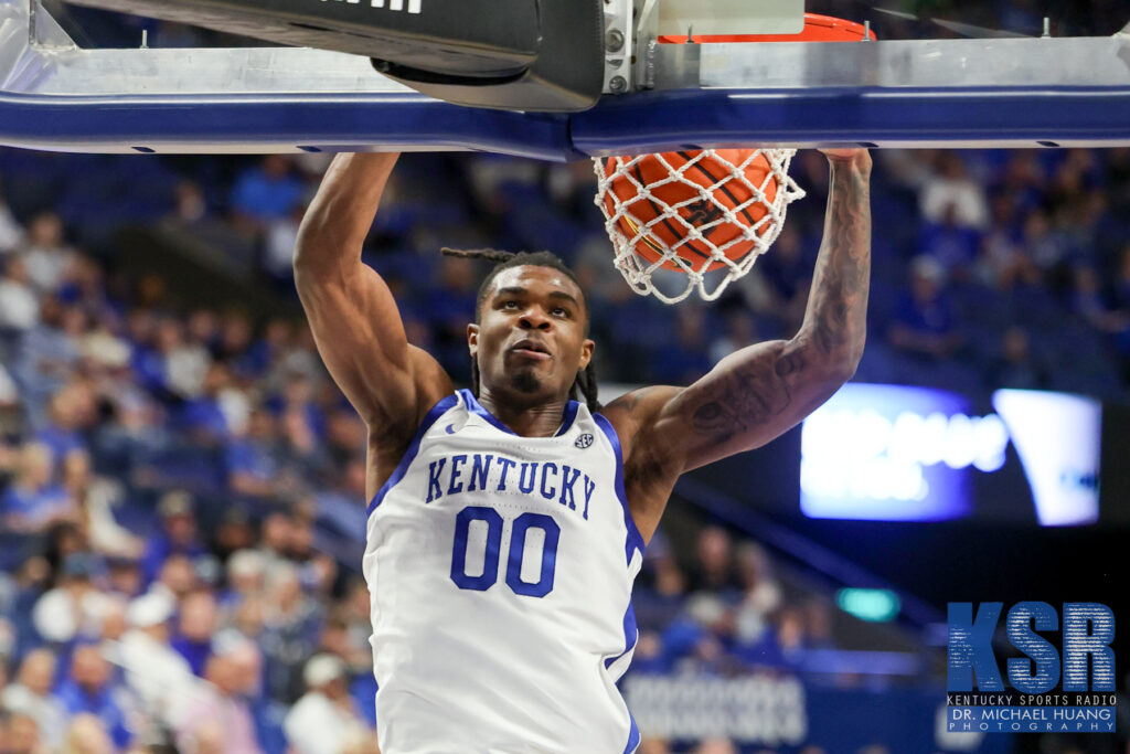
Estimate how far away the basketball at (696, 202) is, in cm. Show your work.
Edge pixels: (601, 200), (784, 196)
Actual span ~ 34.6 cm
Apparent span = sqrt((784 - 601)**2 + (200 - 196)**2) = 183 px
Focal length ~ 2660 px
Distance = focal length * actual span / apparent span = 2660 * 34.6 / 183 = 502.9 cm
